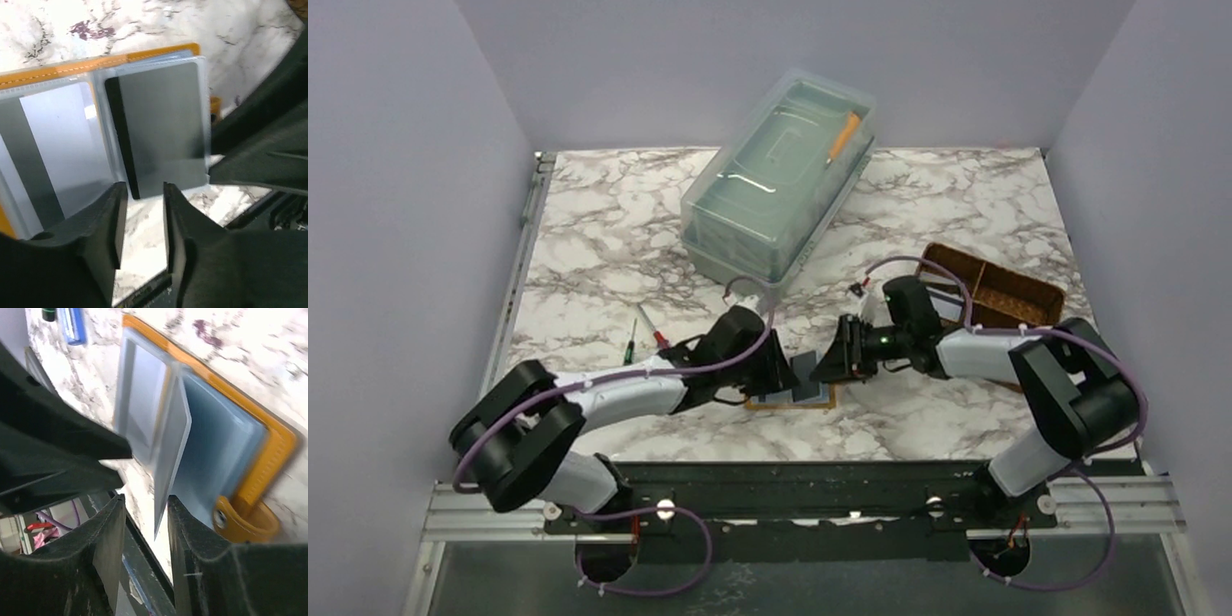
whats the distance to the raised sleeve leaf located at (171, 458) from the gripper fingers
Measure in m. Around 0.029 m
